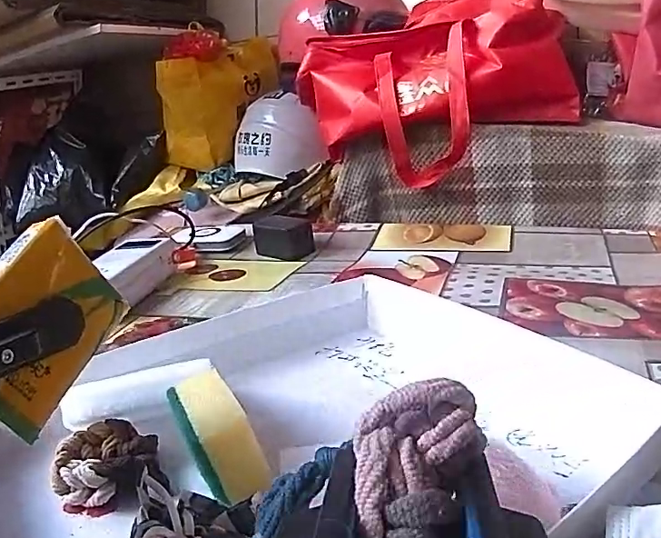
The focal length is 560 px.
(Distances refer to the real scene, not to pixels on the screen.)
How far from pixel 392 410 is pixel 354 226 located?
578mm

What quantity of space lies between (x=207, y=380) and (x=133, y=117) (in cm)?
114.7

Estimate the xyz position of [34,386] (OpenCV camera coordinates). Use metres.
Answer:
(-0.112, 0.040, 0.186)

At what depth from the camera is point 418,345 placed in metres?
0.38

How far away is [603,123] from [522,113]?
0.13 metres

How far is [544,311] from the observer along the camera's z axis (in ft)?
1.38

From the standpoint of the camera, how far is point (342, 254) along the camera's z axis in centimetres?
62.5

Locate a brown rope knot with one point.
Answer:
[100, 457]

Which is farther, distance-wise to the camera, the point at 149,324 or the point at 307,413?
the point at 149,324

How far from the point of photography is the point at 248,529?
0.19m

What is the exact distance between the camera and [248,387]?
0.35 metres

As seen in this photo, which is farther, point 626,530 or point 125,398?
point 125,398

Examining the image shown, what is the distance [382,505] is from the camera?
0.10 m

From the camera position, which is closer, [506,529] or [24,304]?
[506,529]

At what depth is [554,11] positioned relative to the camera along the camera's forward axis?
74.3 centimetres

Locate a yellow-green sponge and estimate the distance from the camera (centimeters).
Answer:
(218,430), 23.9 centimeters

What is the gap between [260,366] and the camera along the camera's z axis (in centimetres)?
37.1

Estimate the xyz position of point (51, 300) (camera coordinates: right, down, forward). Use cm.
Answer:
(-10.6, 0.9, 19.3)

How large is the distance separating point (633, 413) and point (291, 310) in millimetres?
235
